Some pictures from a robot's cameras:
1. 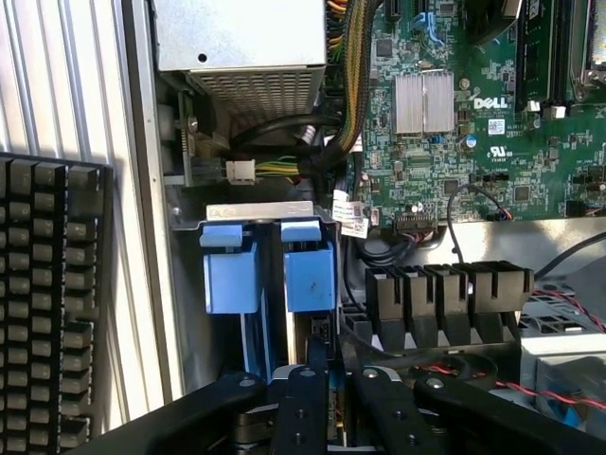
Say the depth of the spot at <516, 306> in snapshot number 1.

23.2 cm.

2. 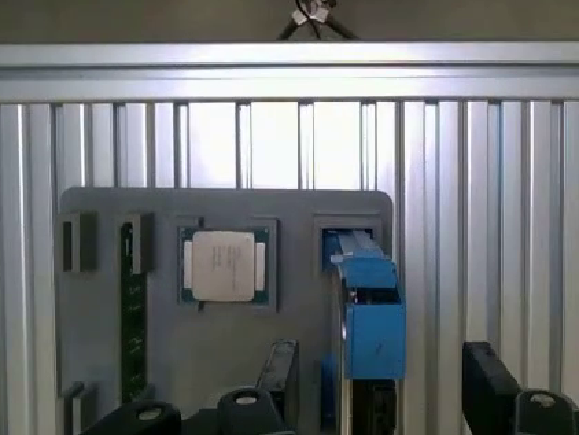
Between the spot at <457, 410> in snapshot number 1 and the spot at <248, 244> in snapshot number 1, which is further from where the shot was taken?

The spot at <248, 244> in snapshot number 1.

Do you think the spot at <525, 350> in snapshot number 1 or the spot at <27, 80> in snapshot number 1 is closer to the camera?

The spot at <525, 350> in snapshot number 1.

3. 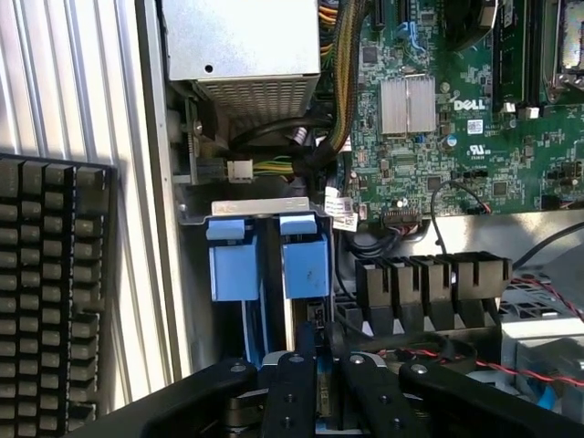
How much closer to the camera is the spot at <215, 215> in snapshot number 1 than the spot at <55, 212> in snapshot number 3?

13.1 cm.

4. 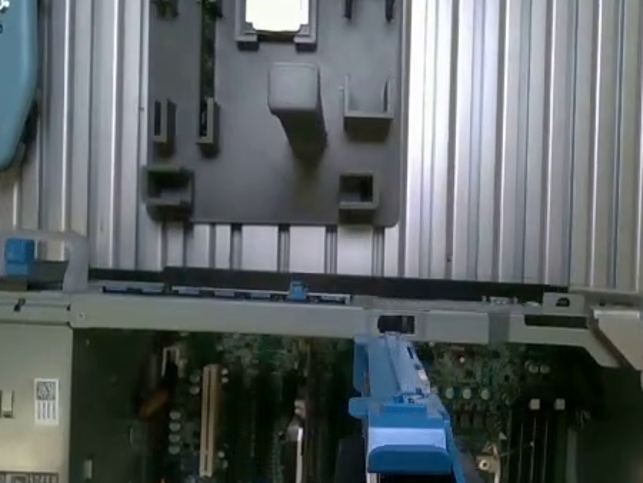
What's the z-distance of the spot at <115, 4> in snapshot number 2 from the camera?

115.4 cm.

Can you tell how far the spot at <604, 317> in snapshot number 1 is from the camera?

25.1 cm.

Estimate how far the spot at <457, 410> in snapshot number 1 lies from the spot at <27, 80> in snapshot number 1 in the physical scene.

37.0 cm.

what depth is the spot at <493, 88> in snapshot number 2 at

32.3 cm.

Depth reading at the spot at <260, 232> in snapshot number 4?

47.0 cm.

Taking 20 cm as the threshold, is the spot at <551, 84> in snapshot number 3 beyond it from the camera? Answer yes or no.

Yes.

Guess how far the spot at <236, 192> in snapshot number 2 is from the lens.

33.7 cm.

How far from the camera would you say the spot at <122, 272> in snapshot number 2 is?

31.8 cm.

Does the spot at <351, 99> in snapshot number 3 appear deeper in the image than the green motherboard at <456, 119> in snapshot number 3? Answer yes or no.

No.

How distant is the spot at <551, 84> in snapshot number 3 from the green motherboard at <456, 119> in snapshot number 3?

8.3 cm.

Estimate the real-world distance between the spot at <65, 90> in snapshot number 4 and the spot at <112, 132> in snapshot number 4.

5.1 cm.

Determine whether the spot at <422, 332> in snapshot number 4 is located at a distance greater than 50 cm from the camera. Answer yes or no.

No.

